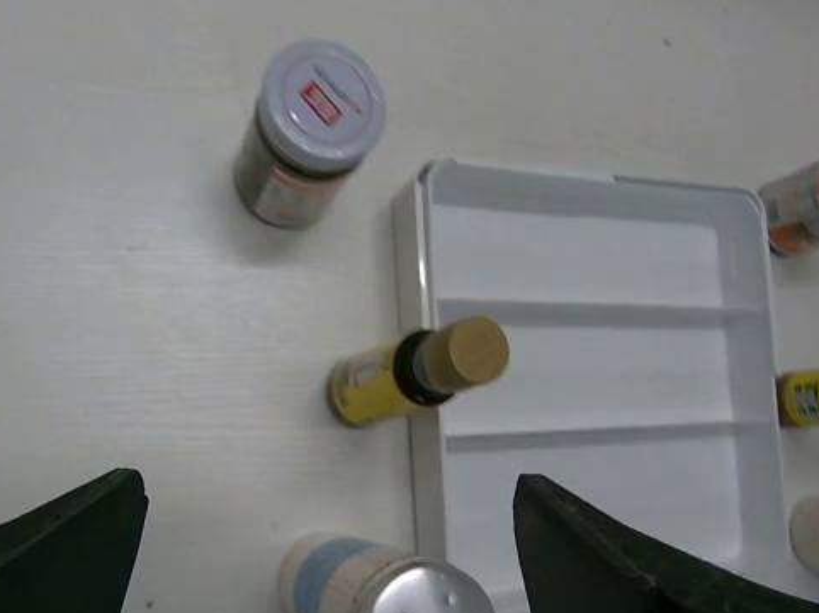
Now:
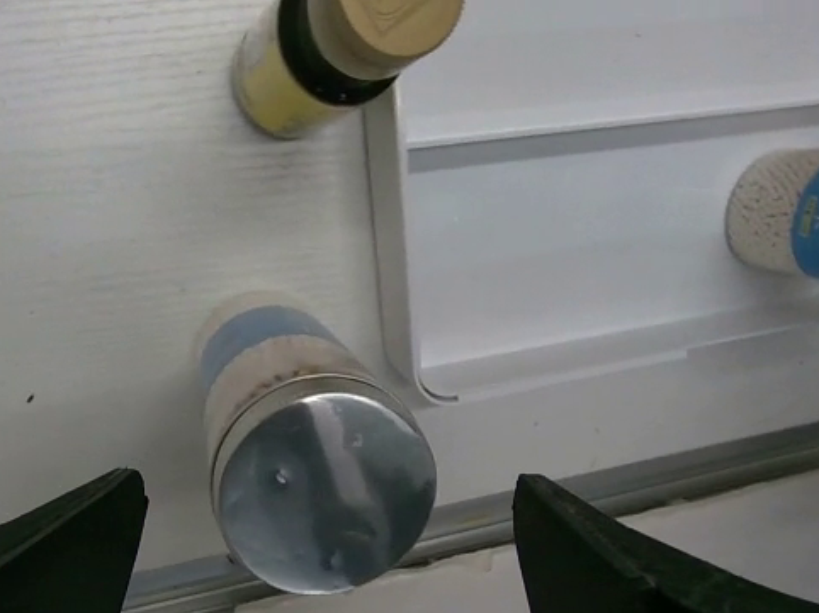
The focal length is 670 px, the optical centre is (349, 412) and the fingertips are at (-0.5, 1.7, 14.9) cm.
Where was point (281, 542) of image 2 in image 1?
out of view
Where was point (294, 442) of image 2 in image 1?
[414, 596]
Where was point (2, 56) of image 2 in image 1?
[183, 367]
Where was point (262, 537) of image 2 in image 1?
out of view
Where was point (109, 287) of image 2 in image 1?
[225, 522]
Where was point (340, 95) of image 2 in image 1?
[420, 399]
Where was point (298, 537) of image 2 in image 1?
out of view
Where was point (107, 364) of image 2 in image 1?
[214, 580]
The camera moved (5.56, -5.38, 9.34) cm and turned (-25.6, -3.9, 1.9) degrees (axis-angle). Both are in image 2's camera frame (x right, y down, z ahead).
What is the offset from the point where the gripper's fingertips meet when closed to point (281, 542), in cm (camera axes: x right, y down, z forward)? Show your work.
In image 1: out of view, so can't triangulate
Depth ≈ 16.7 cm
Right of the camera = (x - centre x) * depth / focal length = (281 - 349) * 16.7 / 670 = -1.7 cm
Down from the camera = (y - centre y) * depth / focal length = (542 - 412) * 16.7 / 670 = 3.2 cm
Offset = (right, down, depth) - fingertips = (-1.7, 3.2, 16.7) - (-0.5, 1.7, 14.9) = (-1.2, 1.5, 1.8) cm
Between the fingers? no
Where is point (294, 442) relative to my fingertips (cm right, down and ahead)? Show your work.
In image 1: (414, 596)
Lens distortion: small
With the camera's turn undone = (414, 596) rotated by (25.6, 3.9, -1.9) degrees = (460, 288)
Parallax in x = 460 - 294 = 166 px
Pixels from centre = 460 - 349 = 111 px
Depth = (focal length * move right - pixels from centre * move ahead) / parallax = (670 * 5.56 - 111 * 9.34) / 166 = (3725.2 - 1036.74) / 166 = 2688.46 / 166 = 16.2 cm
Right of the camera = (x - centre x) * depth / focal length = (294 - 349) * 16.2 / 670 = -1.3 cm
Down from the camera = (y - centre y) * depth / focal length = (442 - 412) * 16.2 / 670 = 0.7 cm
Offset = (right, down, depth) - fingertips = (-1.3, 0.7, 16.2) - (-0.5, 1.7, 14.9) = (-0.8, -1.0, 1.3) cm
Between the fingers? no
